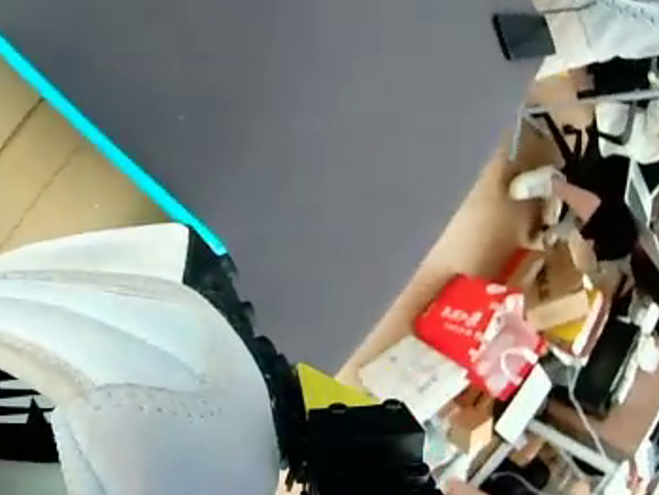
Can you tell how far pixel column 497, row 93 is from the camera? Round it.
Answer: It's 53 cm away.
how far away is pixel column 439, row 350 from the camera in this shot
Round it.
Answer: Roughly 131 cm.
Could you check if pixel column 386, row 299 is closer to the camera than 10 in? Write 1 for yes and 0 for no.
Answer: 0
